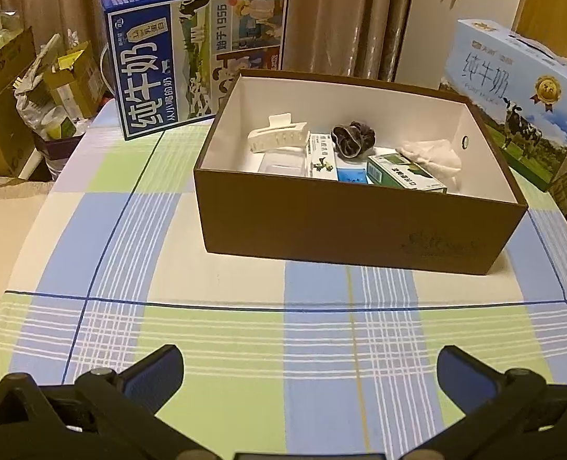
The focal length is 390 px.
Operator: Quick one: depth of pixel (x=72, y=268)?
Robot: The distance between the lens and pixel (x=72, y=268) is 41.2 cm.
Operator: From the viewpoint of this shot, is pixel (x=306, y=313) under 95 cm away?
Robot: yes
Operator: Guess how far pixel (x=312, y=54) is from the lens.
Robot: The estimated depth of pixel (x=312, y=54) from the camera is 153.3 cm.
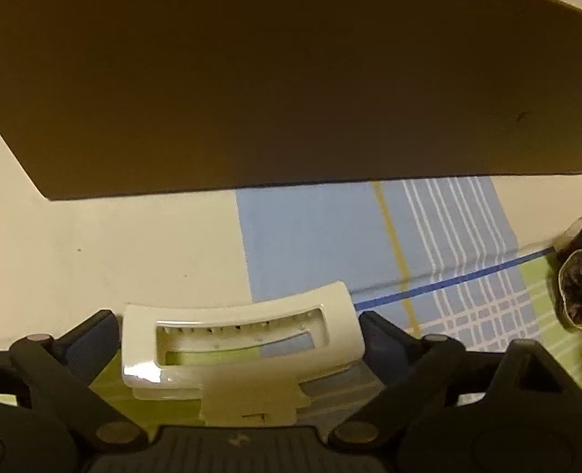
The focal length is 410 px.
Operator: Quick one: depth of pixel (x=455, y=287)?
Robot: The distance between the lens and pixel (x=455, y=287) is 18.5 cm.
Operator: From the viewpoint of this shot, is pixel (x=346, y=260) under 10 cm away?
Robot: no
Operator: Guess how far pixel (x=558, y=381) is from the lens.
Robot: The estimated depth of pixel (x=558, y=381) from the camera is 7.2 cm.
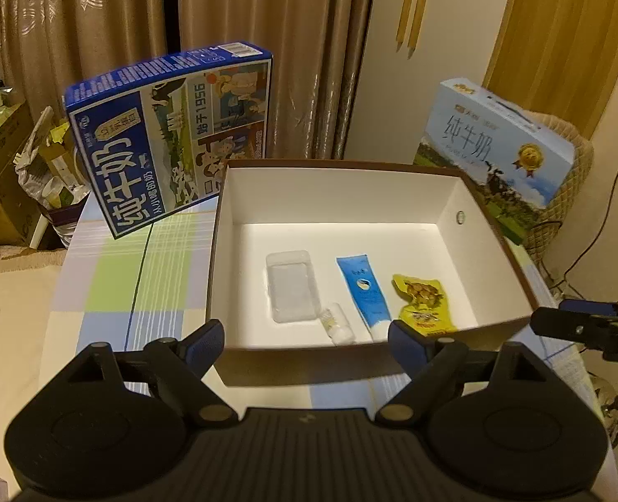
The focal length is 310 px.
Operator: Quick one: depth of pixel (x=361, y=100)?
Robot: The distance between the lens and pixel (x=361, y=100) is 120.6 cm.
Operator: From the viewpoint of this shot, is pixel (x=561, y=260) under 200 cm away?
Robot: yes
Operator: Guess how far pixel (x=127, y=139) is from the lens.
Robot: The estimated depth of pixel (x=127, y=139) from the camera is 31.7 cm.
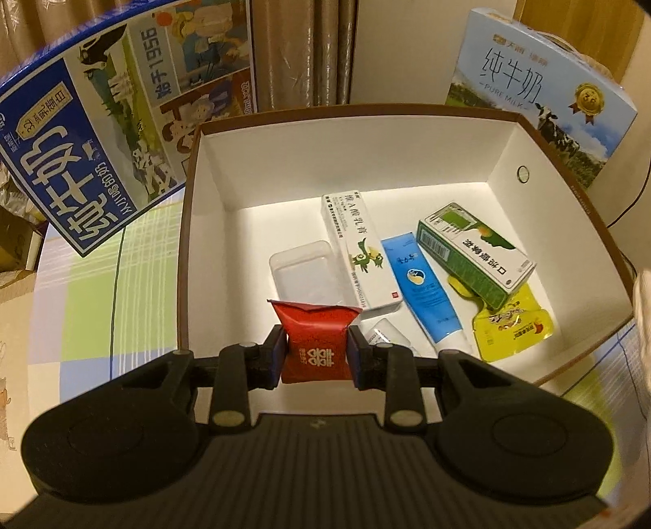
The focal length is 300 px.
Operator: Quick one: depth of pixel (x=159, y=51)?
Robot: The distance between the lens and pixel (x=159, y=51) is 19.7 cm.
Operator: From the viewpoint of this shot, is pixel (x=417, y=202) under 65 cm away?
Robot: yes
Operator: Guess how far pixel (x=168, y=155) is from the lens.
Robot: The estimated depth of pixel (x=168, y=155) from the camera is 29.0 cm.
